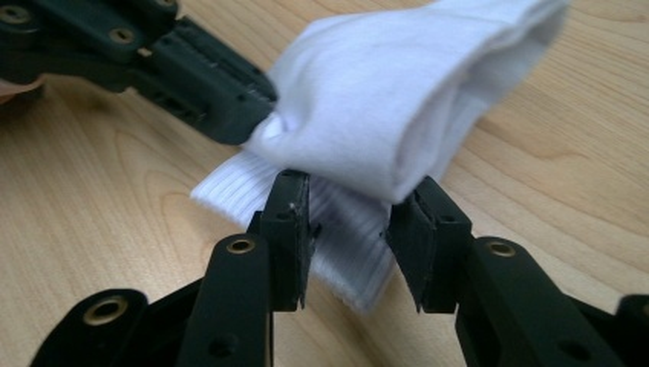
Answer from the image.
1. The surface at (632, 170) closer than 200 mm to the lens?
Yes
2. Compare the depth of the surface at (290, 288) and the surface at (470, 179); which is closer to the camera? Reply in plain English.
Of the two, the surface at (290, 288) and the surface at (470, 179), the one nearest the camera is the surface at (290, 288).
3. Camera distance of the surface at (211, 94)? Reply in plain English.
From the lens, the surface at (211, 94) is about 106 mm away.
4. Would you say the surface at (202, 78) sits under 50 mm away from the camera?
No
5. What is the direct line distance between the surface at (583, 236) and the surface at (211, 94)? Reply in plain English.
A string stretched from the surface at (583, 236) to the surface at (211, 94) would measure 135 mm.
